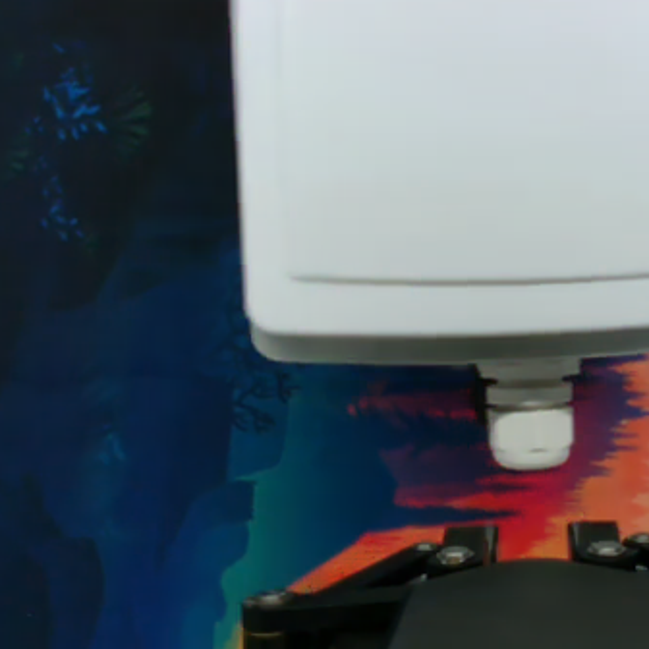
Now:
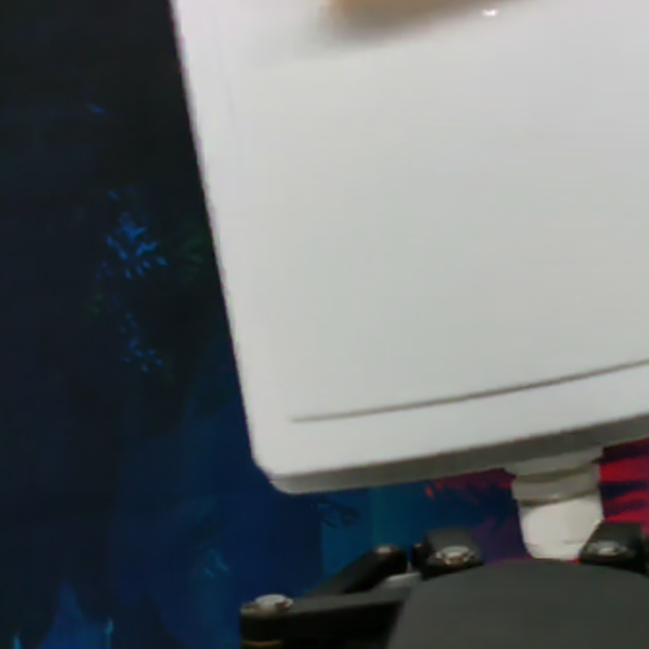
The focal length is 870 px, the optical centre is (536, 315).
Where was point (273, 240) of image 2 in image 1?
[299, 86]
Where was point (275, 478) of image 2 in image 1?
[261, 336]
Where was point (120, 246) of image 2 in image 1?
[58, 103]
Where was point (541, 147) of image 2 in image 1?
[587, 46]
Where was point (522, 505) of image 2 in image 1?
[493, 410]
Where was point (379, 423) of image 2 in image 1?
[379, 294]
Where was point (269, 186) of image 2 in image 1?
[304, 29]
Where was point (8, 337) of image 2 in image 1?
out of view
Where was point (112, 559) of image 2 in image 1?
out of view
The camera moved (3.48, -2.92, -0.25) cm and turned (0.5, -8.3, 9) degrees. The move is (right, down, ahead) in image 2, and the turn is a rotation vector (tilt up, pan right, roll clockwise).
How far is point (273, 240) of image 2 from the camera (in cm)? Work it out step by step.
Match in image 1: (299, 86)
Lens distortion: small
Without the rotation = (299, 86) rotated by (-0.5, 8.3, -9) degrees = (399, 130)
Parallax in x = 399 - 273 = 126 px
Pixels from centre = 399 - 536 = -137 px
Depth = (focal length * move right - pixels from centre * move ahead) / parallax = (870 * 3.48 - (-137) * (-0.25)) / 126 = (3027.6 - 34.25) / 126 = 2993.35 / 126 = 23.8 cm
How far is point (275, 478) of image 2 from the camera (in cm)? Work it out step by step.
Match in image 1: (261, 336)
Lens distortion: small
Without the rotation = (261, 336) rotated by (-0.5, 8.3, -9) degrees = (401, 374)
Parallax in x = 401 - 275 = 126 px
Pixels from centre = 401 - 536 = -135 px
Depth = (focal length * move right - pixels from centre * move ahead) / parallax = (870 * 3.48 - (-135) * (-0.25)) / 126 = (3027.6 - 33.75) / 126 = 2993.85 / 126 = 23.8 cm
